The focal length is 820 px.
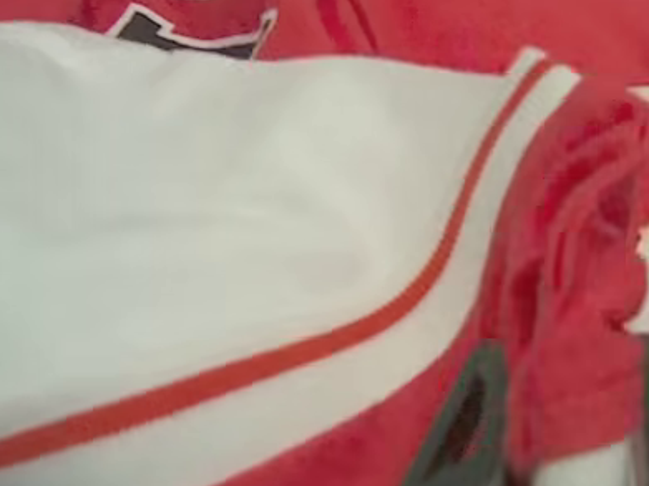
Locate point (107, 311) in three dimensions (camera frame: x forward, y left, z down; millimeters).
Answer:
(116, 27, 9)

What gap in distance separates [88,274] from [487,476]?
65 mm

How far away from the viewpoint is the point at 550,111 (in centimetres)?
11.5

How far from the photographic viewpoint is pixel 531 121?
4.57 inches

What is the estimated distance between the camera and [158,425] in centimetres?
10.8

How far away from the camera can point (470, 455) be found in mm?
81

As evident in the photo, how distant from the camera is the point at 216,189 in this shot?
0.430ft

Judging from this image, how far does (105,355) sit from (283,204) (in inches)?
1.30

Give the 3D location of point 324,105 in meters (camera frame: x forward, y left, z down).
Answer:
(0.139, -0.001, -0.022)

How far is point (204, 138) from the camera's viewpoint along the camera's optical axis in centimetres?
14.1

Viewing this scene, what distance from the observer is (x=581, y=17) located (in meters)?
0.219

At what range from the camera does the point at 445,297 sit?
0.116m

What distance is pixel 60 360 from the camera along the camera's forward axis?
0.111 metres

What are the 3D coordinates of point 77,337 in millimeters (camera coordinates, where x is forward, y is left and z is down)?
(113, 30, 12)

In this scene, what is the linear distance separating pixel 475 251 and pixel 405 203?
1.4 centimetres
